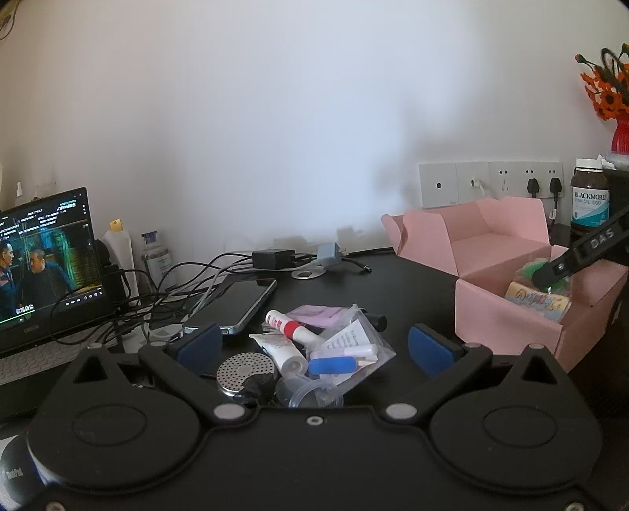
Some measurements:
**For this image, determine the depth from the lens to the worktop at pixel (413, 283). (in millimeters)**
389 millimeters

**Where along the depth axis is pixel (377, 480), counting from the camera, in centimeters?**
4.0 centimeters

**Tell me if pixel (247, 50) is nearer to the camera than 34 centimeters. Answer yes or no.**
No

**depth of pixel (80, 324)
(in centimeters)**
37.8 centimeters

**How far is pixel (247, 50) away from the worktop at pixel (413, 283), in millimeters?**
551 millimeters

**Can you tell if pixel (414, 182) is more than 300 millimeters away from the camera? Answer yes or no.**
Yes

